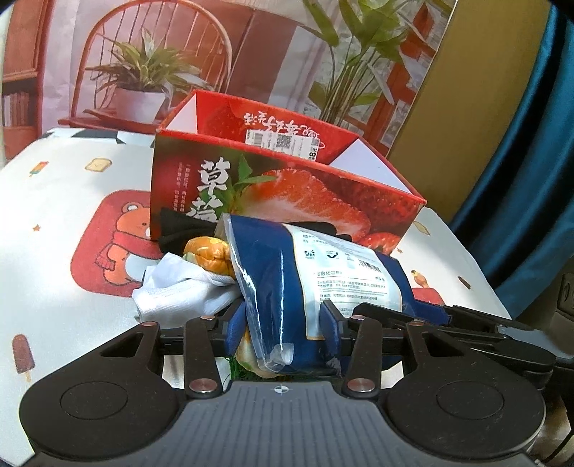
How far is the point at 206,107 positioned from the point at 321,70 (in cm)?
35.7

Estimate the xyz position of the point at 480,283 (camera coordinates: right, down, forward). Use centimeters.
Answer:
(43.0, 9.0, 46.0)

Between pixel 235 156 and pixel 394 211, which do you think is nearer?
pixel 235 156

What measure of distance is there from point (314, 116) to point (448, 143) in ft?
1.350

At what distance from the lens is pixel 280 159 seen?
0.776 ft

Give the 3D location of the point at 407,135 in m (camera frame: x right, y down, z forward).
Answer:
(0.376, -0.322, 0.699)

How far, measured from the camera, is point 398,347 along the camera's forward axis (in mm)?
91

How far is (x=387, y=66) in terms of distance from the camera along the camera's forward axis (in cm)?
56.6

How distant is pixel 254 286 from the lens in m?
0.153

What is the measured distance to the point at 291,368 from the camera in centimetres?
13.9

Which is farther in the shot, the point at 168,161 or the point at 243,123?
the point at 243,123

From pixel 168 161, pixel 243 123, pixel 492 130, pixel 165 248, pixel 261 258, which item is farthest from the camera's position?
pixel 492 130

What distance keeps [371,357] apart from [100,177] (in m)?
0.415

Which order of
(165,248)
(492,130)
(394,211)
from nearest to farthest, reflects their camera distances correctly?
(165,248) < (394,211) < (492,130)

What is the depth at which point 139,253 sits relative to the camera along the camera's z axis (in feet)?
0.850

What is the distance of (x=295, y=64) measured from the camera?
0.552 m

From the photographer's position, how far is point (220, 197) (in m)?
0.253

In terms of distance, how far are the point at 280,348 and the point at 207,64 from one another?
2.092 ft

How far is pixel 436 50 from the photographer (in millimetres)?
523

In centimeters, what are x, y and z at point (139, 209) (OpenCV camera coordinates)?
(-18.3, -4.2, 30.7)

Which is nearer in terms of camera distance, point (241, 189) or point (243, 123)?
point (241, 189)

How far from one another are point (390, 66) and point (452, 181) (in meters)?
0.389

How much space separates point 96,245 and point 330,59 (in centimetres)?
63.9
